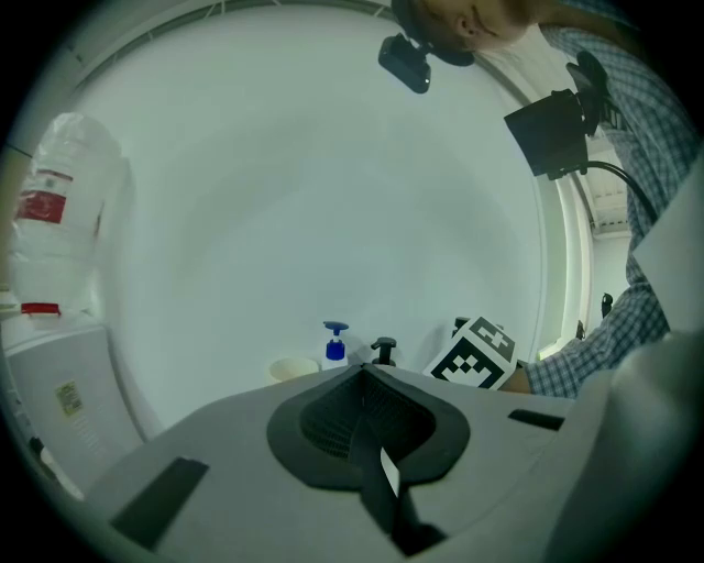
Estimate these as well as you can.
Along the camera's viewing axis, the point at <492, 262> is 393 millimetres out.
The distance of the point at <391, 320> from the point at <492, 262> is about 353 millimetres.
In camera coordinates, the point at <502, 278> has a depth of 407 millimetres.
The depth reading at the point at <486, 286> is 388 millimetres.
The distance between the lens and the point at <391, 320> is 321 millimetres.
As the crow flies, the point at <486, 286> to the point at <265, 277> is 533 millimetres.
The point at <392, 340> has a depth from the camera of 295 millimetres.
